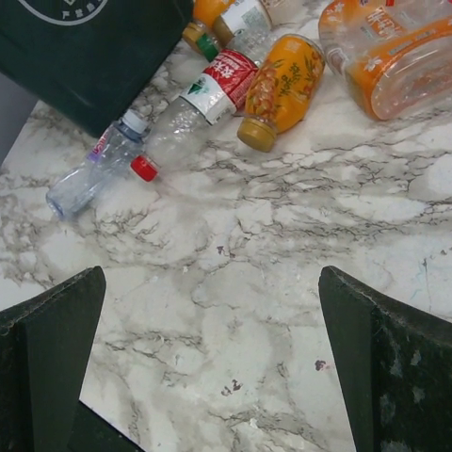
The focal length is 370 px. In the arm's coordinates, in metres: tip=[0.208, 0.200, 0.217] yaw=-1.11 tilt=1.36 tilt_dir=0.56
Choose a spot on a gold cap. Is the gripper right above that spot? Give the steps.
Gold cap: at (255, 134)
Going straight down, the gripper lands at: (325, 348)
Offset right in the picture ≈ -0.034 m
Offset up in the picture ≈ 0.211 m
Picture right, in the arm's axes = (cos(yaw), sin(yaw)) = (cos(-1.11), sin(-1.11)) = (0.445, -0.896)
Picture up, in the arm's axes = (-sin(yaw), cos(yaw)) = (0.896, 0.445)
Move = offset right × picture right + offset up × picture up = -0.034 × (0.445, -0.896) + 0.211 × (0.896, 0.445) = (0.174, 0.124) m
New position = tip + move = (0.208, 0.200) + (0.174, 0.124) = (0.382, 0.324) m
Distance to move = √(0.174² + 0.124²) = 0.214 m
Lined up (within 0.02 m)? 0.214 ≥ 0.02, so no
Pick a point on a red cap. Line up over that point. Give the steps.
Red cap: at (142, 167)
Going straight down, the gripper lands at: (325, 348)
Offset right in the picture ≈ -0.175 m
Offset up in the picture ≈ 0.213 m
Picture right, in the arm's axes = (cos(yaw), sin(yaw)) = (cos(-1.11), sin(-1.11)) = (0.445, -0.896)
Picture up, in the arm's axes = (-sin(yaw), cos(yaw)) = (0.896, 0.445)
Move = offset right × picture right + offset up × picture up = -0.175 × (0.445, -0.896) + 0.213 × (0.896, 0.445) = (0.113, 0.252) m
New position = tip + move = (0.208, 0.200) + (0.113, 0.252) = (0.321, 0.452) m
Distance to move = √(0.113² + 0.252²) = 0.276 m
Already lined up (within 0.02 m)? 0.276 ≥ 0.02, so no
